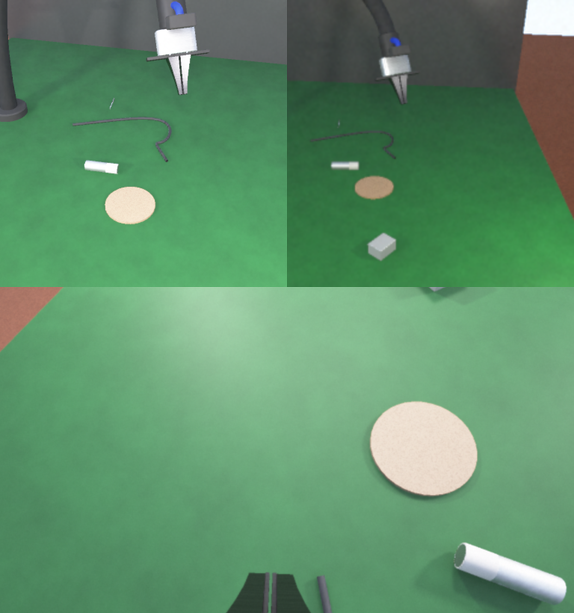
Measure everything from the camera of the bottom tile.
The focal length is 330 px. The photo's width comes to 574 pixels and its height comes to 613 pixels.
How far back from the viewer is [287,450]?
0.319 meters

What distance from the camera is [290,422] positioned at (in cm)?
33.2

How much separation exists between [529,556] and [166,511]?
310mm

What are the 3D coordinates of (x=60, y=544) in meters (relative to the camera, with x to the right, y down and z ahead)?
(-0.201, 0.083, 0.286)

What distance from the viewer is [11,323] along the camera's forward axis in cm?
139.4

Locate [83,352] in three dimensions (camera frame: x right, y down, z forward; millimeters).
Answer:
(-236, -113, 377)

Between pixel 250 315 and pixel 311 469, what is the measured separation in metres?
0.206

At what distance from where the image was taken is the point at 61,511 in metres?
0.298

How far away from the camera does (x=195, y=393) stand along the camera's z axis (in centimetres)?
34.9

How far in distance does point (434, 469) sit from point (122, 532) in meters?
0.287

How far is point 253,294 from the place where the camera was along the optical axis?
0.408 m

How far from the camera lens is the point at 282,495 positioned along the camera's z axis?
30.1 centimetres

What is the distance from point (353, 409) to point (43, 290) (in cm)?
177.3

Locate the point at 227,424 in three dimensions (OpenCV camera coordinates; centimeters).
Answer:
(-6.0, -2.6, 33.3)

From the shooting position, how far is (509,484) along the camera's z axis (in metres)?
0.301

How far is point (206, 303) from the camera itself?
404 millimetres
